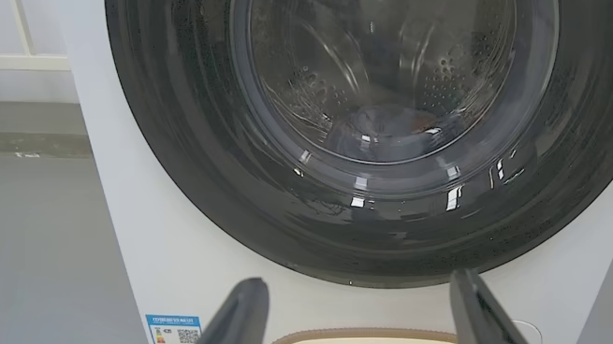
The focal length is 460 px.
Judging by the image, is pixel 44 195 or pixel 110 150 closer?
pixel 110 150

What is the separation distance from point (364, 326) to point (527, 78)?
1.117 ft

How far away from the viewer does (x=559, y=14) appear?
36.4 cm

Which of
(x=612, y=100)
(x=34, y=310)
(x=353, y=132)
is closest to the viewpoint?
(x=612, y=100)

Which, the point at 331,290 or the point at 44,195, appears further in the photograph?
the point at 44,195

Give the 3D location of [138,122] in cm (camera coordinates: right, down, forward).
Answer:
(-14.3, -4.1, 42.3)

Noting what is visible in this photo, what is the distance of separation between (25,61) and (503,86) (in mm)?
1166

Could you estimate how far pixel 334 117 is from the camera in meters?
0.470

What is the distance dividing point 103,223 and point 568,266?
0.836m

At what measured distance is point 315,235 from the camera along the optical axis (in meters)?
0.459

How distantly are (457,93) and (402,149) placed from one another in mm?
77

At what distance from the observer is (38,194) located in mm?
1065

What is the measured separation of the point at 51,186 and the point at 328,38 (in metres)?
0.896

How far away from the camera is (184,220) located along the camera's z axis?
496 millimetres

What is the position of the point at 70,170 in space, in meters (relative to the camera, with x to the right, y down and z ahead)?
(-0.553, 0.001, 1.173)

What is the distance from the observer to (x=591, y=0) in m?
0.346

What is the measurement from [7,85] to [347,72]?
1190 millimetres

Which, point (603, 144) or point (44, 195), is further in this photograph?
point (44, 195)

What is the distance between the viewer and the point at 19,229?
946 mm

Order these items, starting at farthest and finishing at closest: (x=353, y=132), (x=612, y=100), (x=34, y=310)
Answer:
(x=34, y=310) → (x=353, y=132) → (x=612, y=100)

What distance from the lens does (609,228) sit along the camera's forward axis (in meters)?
0.465

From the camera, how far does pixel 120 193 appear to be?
48.6cm

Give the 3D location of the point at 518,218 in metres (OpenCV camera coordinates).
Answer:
(0.207, 0.045, 0.425)
